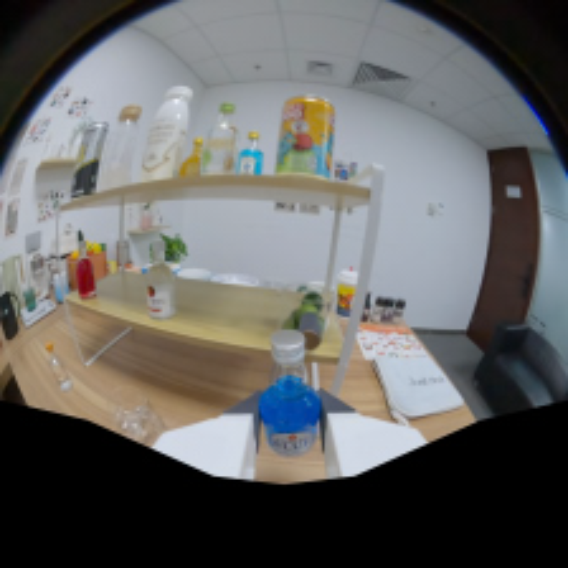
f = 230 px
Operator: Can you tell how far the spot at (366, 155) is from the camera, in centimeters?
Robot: The spot at (366, 155) sits about 171.1 cm away.
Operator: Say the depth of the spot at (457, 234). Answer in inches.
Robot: Roughly 71.9 in from the viewpoint.
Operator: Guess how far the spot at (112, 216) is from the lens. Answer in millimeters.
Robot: Approximately 1046 mm.
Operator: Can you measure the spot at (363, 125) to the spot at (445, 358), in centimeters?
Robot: They're about 242.6 cm apart.
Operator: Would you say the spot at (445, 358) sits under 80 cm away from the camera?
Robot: no
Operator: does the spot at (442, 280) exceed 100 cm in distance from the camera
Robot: yes
